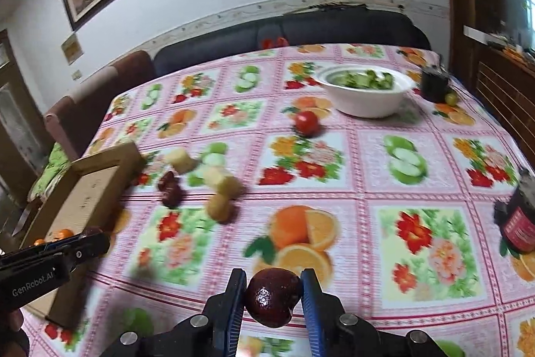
To put the box located at (83, 198) dead centre, is aiming the camera a bit more to the left the correct fix?
Answer:
yes
Which side edge, right or left, would the box located at (83, 198) leave the frame through if it took the shortest horizontal path out?
Answer:
left
